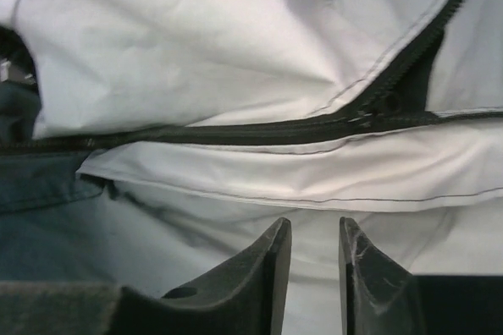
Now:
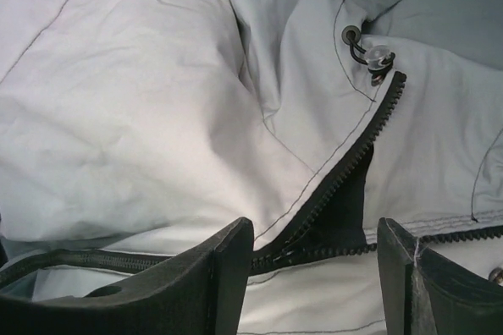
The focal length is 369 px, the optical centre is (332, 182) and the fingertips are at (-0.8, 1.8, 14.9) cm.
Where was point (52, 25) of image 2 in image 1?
out of view
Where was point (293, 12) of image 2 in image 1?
out of view
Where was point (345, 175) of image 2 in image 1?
[418, 55]
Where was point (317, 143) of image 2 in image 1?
[391, 20]
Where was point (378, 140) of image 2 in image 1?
[450, 25]
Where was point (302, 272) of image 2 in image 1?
[371, 143]
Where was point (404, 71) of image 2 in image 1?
out of view
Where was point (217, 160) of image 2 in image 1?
[293, 19]
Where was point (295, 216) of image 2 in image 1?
[372, 81]
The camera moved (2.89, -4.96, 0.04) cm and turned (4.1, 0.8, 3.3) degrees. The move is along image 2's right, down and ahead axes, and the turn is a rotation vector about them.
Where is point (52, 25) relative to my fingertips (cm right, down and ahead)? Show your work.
In image 1: out of view, so can't triangulate
Depth by eye ≈ 23.5 cm
Right of the camera ≈ -18.2 cm
Down from the camera ≈ -10.1 cm
From the fingertips = (right, down, depth) - fingertips = (-18.2, -10.1, 23.5) - (-0.8, 1.8, 14.9) = (-17.4, -11.9, 8.6) cm
Would the fingertips close on that exact spot? no
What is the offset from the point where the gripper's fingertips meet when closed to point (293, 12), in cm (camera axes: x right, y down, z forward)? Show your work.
In image 1: out of view, so can't triangulate
Depth by eye ≈ 24.1 cm
Right of the camera = (x - centre x) * depth / focal length = (293 - 332) * 24.1 / 369 = -2.5 cm
Down from the camera = (y - centre y) * depth / focal length = (12 - 182) * 24.1 / 369 = -11.1 cm
From the fingertips = (right, down, depth) - fingertips = (-2.5, -11.1, 24.1) - (-0.8, 1.8, 14.9) = (-1.7, -12.9, 9.2) cm
Would the fingertips close on that exact spot? no
